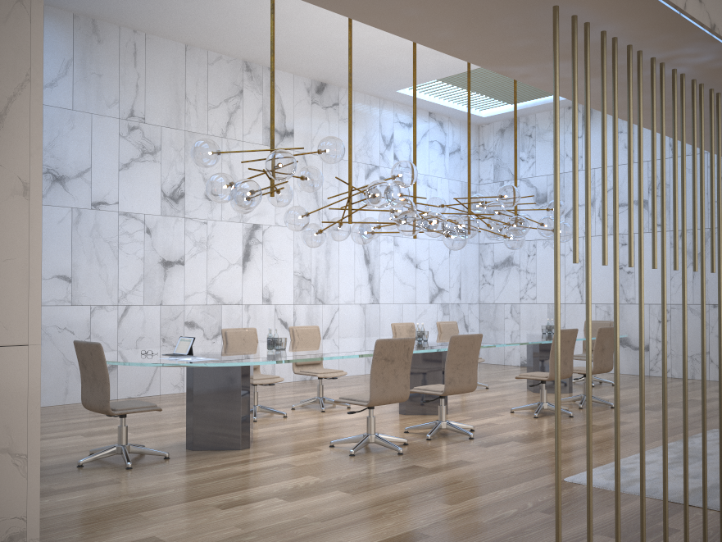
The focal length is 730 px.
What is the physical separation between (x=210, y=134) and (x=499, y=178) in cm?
661

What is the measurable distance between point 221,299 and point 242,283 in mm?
457

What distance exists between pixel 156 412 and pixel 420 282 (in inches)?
264

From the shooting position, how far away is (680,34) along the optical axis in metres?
3.25

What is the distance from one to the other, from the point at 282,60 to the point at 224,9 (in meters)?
2.02

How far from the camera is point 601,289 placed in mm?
13301

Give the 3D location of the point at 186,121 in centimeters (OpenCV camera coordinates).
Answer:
(-251, -214, 1049)

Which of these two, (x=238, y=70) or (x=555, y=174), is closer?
(x=555, y=174)

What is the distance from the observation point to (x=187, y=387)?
21.1 ft

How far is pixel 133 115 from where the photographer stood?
9.92 metres

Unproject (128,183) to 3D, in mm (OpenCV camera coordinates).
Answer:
(-3141, -1182, 9826)

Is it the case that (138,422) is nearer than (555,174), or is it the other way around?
(555,174)

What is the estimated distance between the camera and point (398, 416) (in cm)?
819

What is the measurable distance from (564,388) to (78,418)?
6434mm

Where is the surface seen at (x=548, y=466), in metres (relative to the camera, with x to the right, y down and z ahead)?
(1.49, 1.55, 5.76)

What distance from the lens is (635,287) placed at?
42.1 ft

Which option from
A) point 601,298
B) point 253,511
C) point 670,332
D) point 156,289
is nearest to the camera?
point 253,511

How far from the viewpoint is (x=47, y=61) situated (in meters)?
9.13

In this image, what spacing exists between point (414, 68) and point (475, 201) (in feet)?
6.68

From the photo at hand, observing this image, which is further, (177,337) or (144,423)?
(177,337)

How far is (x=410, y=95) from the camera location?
13.1 metres

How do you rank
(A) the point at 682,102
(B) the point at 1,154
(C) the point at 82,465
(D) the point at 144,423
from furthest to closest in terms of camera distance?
(D) the point at 144,423
(C) the point at 82,465
(A) the point at 682,102
(B) the point at 1,154

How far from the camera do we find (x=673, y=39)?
10.9 ft
